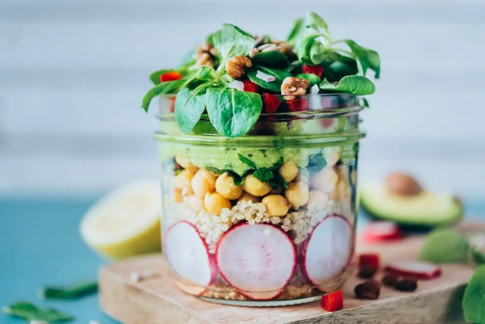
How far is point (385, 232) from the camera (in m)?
0.626
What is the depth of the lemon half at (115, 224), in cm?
61.0
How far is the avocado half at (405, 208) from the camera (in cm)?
66.7
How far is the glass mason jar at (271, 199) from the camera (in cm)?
46.4
